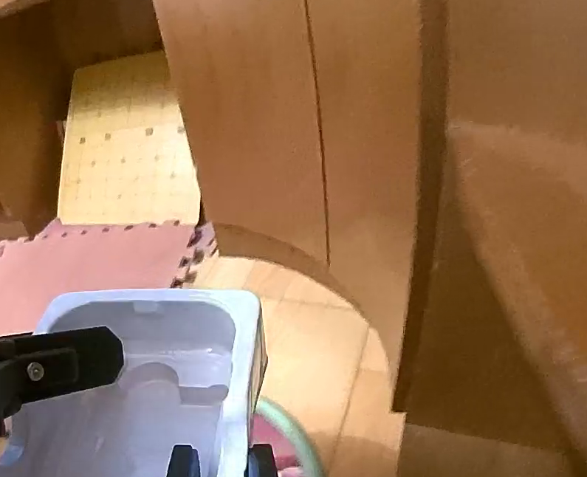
**Question:** Quick one: depth of the surface at x=331, y=379 (cm)? Roughly is fine. Digits only.
**Answer:** 68

**Question:** Taking depth into account, what's the distance between the surface at x=220, y=2 and the surface at x=108, y=56 (cm)? Roughly is fine. Digits only.
**Answer:** 76

**Question:** Tell me the distance from the viewpoint to the surface at x=220, y=2. (Unit: cm) Roughly is fine. Digits only.
**Answer:** 52

**Question:** how far the surface at x=292, y=313 from the surface at x=525, y=375
(Unit: cm) Roughly is fine. Digits only.
**Answer:** 53

**Question:** How much more distant from the viewpoint is the surface at x=108, y=56 than the surface at x=116, y=421 (cm)? Roughly is fine. Digits only.
**Answer:** 98

**Question:** Please identify which of the surface at x=292, y=313 and the surface at x=551, y=342 is nearest the camera.
**Answer:** surface at x=551, y=342

